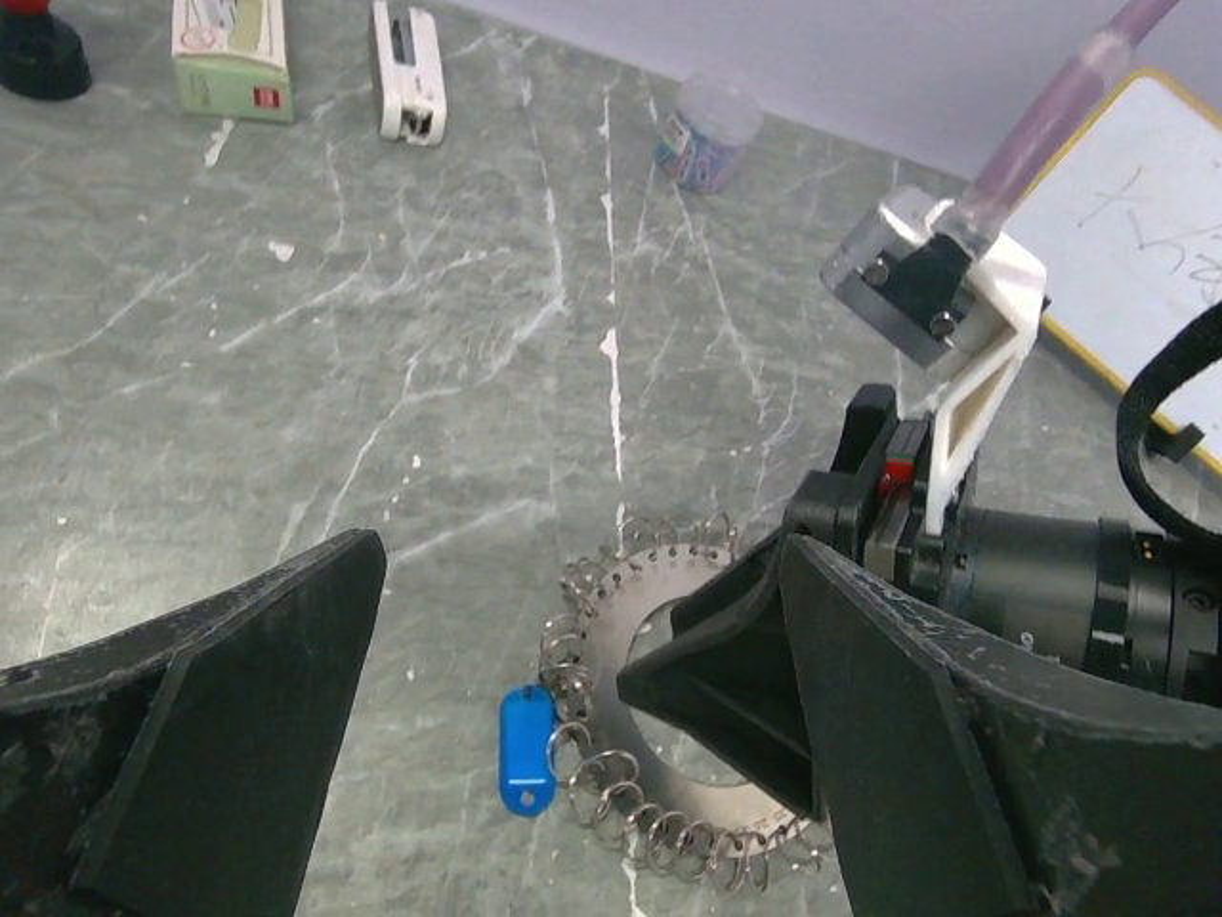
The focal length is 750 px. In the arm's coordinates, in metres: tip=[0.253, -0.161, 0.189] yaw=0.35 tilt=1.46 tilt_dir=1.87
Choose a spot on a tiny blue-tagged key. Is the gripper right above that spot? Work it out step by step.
Tiny blue-tagged key: at (527, 711)
Spot straight below the gripper: (435, 746)
Error right in the image ≈ 0.034 m
Error up in the image ≈ 0.015 m
Image right, in the arm's axes = (cos(yaw), sin(yaw)) = (cos(0.35), sin(0.35)) = (0.939, 0.343)
Image up, in the arm's axes = (-sin(yaw), cos(yaw)) = (-0.343, 0.939)
Move = error right × image right + error up × image up = 0.034 × (0.939, 0.343) + 0.015 × (-0.343, 0.939) = (0.027, 0.026) m
New position = tip + move = (0.253, -0.161) + (0.027, 0.026) = (0.280, -0.135) m
Length of the move = √(0.027² + 0.026²) = 0.037 m
Lined up (within 0.02 m)? 0.037 ≥ 0.02, so no
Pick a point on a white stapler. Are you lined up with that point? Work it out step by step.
White stapler: at (405, 56)
Spot straight below the gripper: (435, 746)
Error right in the image ≈ -0.079 m
Error up in the image ≈ 0.384 m
Image right, in the arm's axes = (cos(yaw), sin(yaw)) = (cos(0.35), sin(0.35)) = (0.939, 0.343)
Image up, in the arm's axes = (-sin(yaw), cos(yaw)) = (-0.343, 0.939)
Move = error right × image right + error up × image up = -0.079 × (0.939, 0.343) + 0.384 × (-0.343, 0.939) = (-0.206, 0.333) m
New position = tip + move = (0.253, -0.161) + (-0.206, 0.333) = (0.047, 0.172) m
Length of the move = √((-0.206)² + 0.333²) = 0.392 m
Lined up (within 0.02 m)? 0.392 ≥ 0.02, so no
